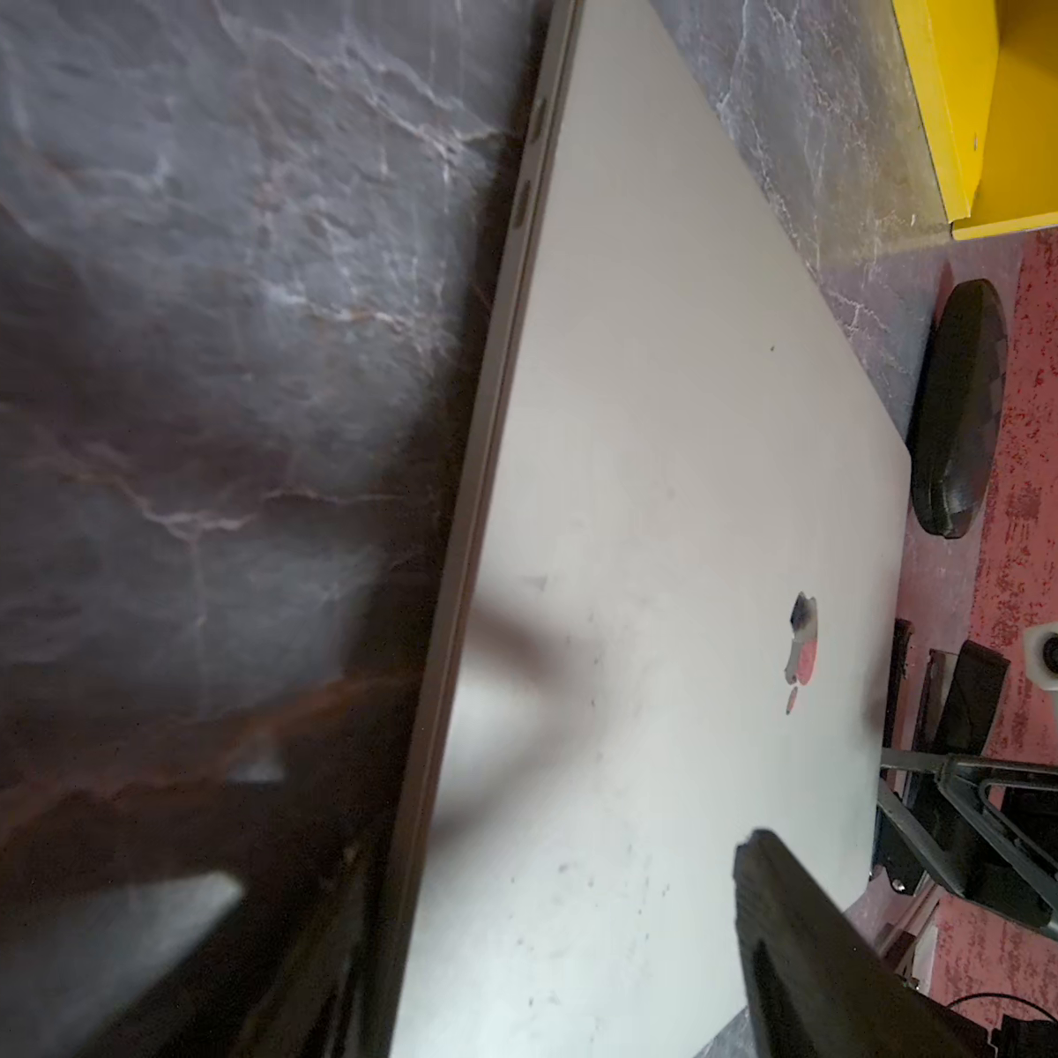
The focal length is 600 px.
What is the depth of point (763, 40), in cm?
18.1
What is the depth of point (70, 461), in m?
0.068
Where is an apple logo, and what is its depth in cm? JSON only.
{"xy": [803, 619], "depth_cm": 20.5}
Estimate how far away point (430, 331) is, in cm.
10.2
